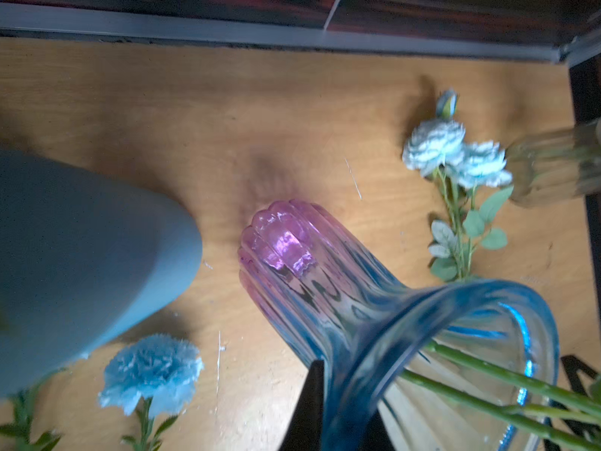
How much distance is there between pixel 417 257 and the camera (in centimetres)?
33.0

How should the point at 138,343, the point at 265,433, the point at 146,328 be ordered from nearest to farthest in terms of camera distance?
the point at 138,343
the point at 146,328
the point at 265,433

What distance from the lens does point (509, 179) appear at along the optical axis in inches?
10.92

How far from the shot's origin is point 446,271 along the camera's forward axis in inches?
13.02

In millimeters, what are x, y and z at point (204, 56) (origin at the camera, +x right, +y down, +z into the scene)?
(-93, -158, 268)

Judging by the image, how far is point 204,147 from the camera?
0.870 feet

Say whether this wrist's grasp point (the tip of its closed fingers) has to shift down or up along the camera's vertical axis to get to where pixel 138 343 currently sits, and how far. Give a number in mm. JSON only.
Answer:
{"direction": "down", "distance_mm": 41}

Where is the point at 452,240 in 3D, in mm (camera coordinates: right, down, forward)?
(209, 19, 324)

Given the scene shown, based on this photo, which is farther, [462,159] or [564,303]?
[564,303]

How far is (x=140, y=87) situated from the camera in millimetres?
254

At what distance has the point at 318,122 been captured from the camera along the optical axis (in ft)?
0.973

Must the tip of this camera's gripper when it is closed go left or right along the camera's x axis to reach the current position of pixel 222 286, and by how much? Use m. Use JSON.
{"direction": "left", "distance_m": 0.088}

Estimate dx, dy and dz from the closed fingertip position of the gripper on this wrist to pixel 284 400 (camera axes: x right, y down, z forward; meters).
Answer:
(-0.028, 0.129, 0.186)

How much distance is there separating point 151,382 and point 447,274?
0.345 metres

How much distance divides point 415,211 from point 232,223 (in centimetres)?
23.5

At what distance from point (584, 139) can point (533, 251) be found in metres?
0.204

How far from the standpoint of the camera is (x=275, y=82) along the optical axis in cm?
28.5

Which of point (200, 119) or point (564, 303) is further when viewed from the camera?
point (564, 303)

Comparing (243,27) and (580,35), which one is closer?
(243,27)

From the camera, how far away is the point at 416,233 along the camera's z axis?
12.98 inches

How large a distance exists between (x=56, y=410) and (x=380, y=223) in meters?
0.346

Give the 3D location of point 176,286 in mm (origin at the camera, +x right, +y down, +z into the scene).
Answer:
(-103, 49, 227)

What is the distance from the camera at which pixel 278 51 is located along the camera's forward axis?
0.943 feet

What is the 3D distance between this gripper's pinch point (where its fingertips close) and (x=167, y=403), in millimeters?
177

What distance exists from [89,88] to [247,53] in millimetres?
143

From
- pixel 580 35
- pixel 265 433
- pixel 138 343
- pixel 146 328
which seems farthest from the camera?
pixel 580 35

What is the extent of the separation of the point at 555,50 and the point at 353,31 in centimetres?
42.5
